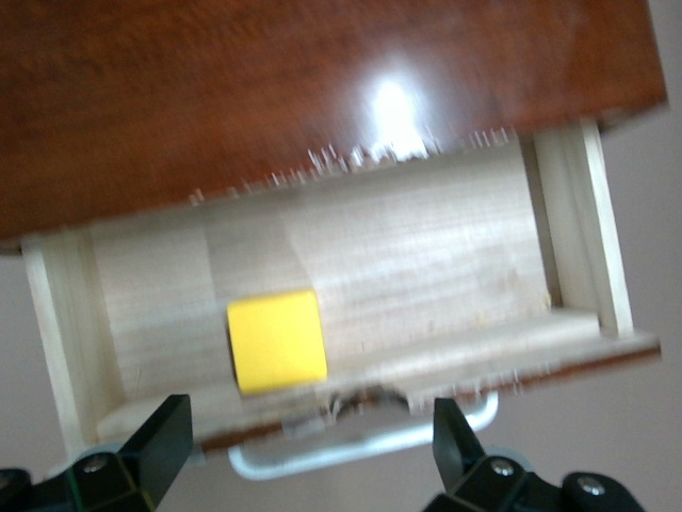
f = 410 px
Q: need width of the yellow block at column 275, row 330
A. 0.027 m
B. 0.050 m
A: B. 0.050 m
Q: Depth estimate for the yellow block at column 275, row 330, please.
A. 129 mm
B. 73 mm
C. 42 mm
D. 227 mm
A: D. 227 mm
